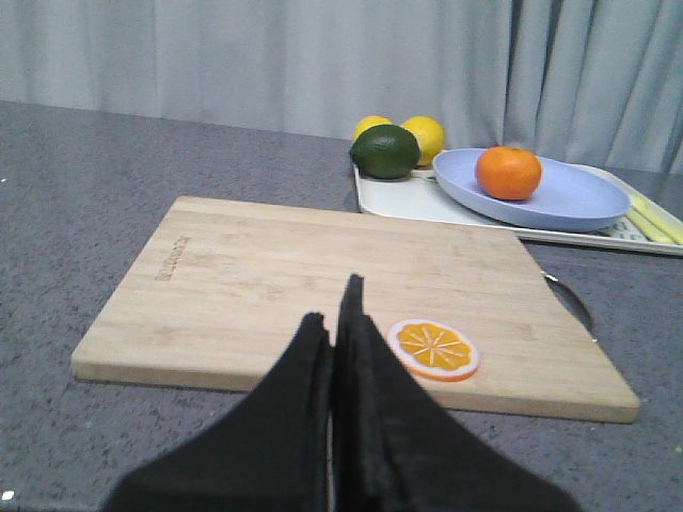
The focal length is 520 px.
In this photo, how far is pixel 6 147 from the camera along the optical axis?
613 mm

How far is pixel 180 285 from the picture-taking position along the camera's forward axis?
36.7 cm

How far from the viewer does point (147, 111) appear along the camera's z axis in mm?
793

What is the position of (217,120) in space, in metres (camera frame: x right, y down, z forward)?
(-0.191, -0.172, 0.802)

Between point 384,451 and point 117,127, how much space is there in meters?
0.759

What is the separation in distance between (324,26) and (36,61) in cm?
41.7

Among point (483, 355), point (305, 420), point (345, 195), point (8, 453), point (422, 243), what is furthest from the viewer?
point (345, 195)

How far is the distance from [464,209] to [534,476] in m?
0.554

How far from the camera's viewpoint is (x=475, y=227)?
20.43 inches

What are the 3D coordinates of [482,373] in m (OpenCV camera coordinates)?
(0.086, 0.086, 0.320)

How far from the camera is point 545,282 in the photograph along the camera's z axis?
0.461 metres

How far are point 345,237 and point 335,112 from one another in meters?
0.390

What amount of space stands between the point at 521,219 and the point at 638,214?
0.197 meters

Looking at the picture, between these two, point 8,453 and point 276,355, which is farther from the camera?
point 276,355

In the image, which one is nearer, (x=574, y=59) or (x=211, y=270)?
(x=211, y=270)

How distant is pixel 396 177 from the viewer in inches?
25.78

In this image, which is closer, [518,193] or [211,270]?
[211,270]

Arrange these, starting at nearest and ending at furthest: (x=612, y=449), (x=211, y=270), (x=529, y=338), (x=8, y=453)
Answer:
(x=8, y=453)
(x=612, y=449)
(x=529, y=338)
(x=211, y=270)

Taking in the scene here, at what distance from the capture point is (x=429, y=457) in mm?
66

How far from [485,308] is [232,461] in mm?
345

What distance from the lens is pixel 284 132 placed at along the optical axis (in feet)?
2.672

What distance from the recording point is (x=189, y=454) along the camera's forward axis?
6.4 cm

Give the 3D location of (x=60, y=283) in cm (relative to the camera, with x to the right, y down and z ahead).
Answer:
(-20.4, 3.7, 38.1)
